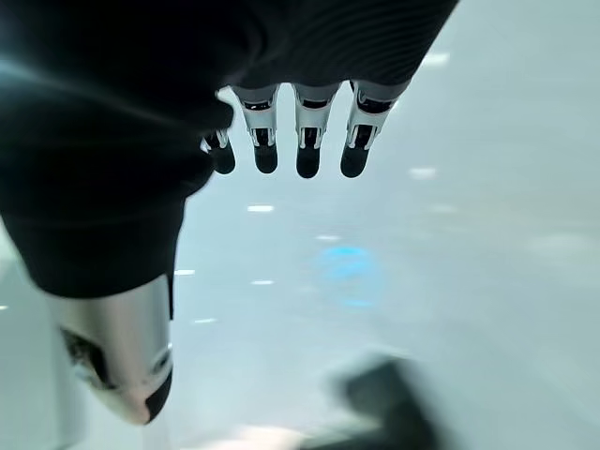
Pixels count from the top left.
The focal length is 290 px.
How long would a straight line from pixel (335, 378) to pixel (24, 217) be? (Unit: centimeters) About 32.0 cm
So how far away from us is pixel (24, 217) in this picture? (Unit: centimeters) About 4.6 cm
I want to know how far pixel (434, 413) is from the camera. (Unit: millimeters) About 243 mm
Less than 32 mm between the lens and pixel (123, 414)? No
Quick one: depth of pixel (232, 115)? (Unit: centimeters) About 6.5 cm
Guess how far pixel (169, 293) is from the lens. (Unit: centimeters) About 7.4 cm
